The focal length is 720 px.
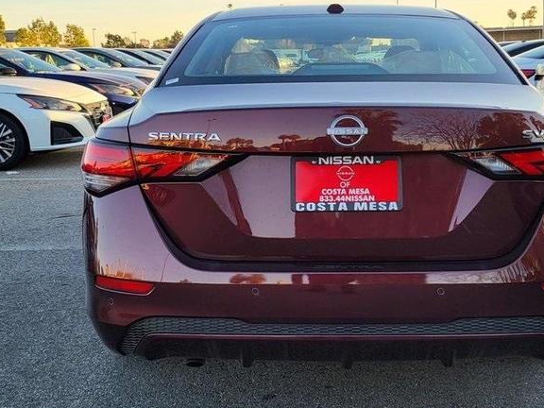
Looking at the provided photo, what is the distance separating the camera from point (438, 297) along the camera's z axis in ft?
7.09

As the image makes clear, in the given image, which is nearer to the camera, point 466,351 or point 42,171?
point 466,351

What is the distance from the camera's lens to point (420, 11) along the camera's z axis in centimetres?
354

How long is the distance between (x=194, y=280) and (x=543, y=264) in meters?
1.08

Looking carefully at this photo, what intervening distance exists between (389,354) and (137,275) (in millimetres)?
829

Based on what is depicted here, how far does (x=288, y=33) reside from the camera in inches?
129

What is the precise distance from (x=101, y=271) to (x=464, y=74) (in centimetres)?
148

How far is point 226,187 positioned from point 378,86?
62cm

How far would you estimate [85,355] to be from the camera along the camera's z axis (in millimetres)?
3255

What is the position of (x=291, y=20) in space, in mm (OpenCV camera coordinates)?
(93, -884, 3406)

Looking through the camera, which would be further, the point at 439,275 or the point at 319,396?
the point at 319,396

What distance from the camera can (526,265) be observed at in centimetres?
217

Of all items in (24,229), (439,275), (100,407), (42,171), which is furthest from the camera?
(42,171)

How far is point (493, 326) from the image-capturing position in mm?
2201

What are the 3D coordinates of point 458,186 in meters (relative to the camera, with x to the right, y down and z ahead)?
(0.57, -0.05, 2.14)

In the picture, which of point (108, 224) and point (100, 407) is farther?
point (100, 407)

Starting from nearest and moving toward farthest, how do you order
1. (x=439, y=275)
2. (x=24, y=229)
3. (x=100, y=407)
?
(x=439, y=275) → (x=100, y=407) → (x=24, y=229)

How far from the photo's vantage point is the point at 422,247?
7.11 ft

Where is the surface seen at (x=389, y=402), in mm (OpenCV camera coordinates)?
(451, 760, 2756)

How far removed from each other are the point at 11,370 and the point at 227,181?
1.55m

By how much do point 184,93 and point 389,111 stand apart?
0.73 meters

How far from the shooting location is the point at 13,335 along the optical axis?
3500 millimetres

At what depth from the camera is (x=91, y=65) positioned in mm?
15956
